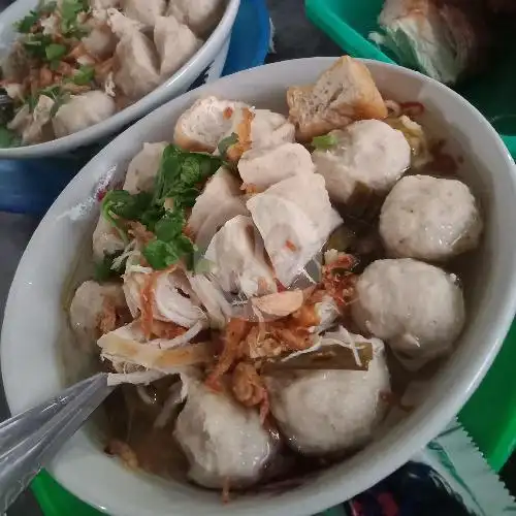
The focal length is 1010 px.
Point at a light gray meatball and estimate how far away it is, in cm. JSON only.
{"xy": [330, 405], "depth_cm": 32.1}
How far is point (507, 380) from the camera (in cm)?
34.6
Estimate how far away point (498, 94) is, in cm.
47.2
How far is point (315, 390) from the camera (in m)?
0.324
